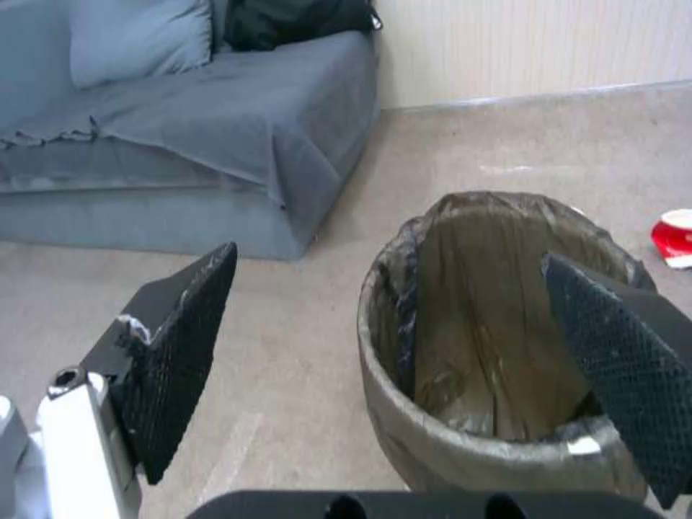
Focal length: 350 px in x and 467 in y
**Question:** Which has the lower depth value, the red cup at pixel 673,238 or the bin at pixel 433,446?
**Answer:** the bin

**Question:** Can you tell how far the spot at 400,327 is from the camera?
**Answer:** around 15.3 inches

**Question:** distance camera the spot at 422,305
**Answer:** around 16.6 inches

